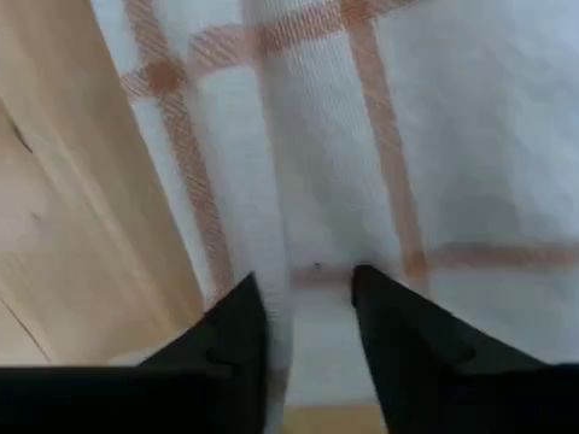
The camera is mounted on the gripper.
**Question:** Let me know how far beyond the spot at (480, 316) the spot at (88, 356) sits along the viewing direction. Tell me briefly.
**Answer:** Roughly 33 millimeters.

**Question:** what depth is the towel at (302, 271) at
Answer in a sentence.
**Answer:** It's 109 millimeters away.

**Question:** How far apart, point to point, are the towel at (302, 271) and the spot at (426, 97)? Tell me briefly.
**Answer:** approx 55 millimeters

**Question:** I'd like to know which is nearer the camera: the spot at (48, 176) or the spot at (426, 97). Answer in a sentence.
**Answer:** That's the spot at (426, 97).

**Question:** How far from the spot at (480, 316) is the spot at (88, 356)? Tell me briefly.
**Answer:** Estimated: 134 millimeters.

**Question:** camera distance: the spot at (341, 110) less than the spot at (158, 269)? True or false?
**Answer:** true

